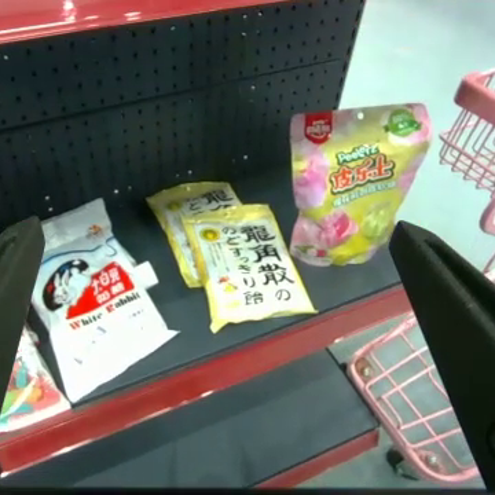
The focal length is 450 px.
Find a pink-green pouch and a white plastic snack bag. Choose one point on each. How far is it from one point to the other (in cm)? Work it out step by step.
Pink-green pouch: at (352, 165), depth: about 52.8 cm
White plastic snack bag: at (91, 294), depth: about 52.1 cm
Gap in the image plane: about 34.2 cm
Depth gap = 52.8 - 52.1 = 0.7 cm
Distance = sqrt(gap in the image plane^2 + depth gap^2) = sqrt(34.2^2 + 0.7^2) = 34.2 cm
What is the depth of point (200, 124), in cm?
64.2
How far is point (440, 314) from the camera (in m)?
0.105
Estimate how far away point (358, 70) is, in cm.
230.8
